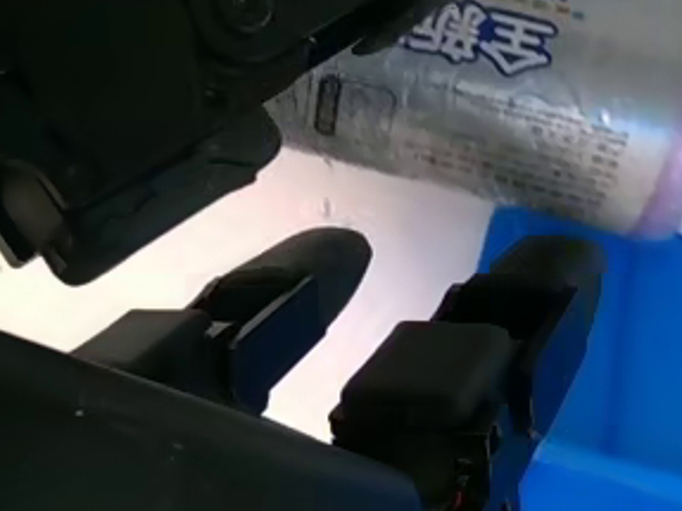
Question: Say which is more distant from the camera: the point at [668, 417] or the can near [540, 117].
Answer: point at [668, 417]

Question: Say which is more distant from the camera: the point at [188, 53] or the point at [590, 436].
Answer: point at [590, 436]

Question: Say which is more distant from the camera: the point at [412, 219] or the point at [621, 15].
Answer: point at [412, 219]

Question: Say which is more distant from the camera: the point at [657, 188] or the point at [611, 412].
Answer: point at [611, 412]

